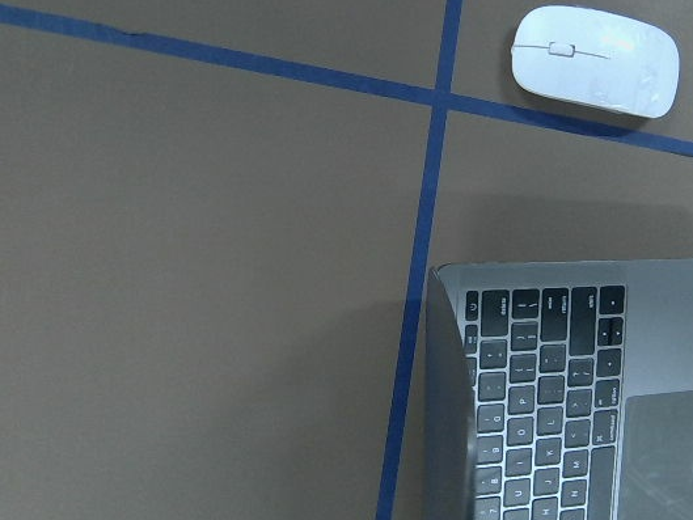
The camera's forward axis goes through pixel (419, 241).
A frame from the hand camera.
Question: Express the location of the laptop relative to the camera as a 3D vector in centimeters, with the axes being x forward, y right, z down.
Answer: 33.8, 9.3, 7.8

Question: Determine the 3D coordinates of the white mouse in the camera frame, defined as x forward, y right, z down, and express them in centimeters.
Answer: 37.3, 11.9, -11.0

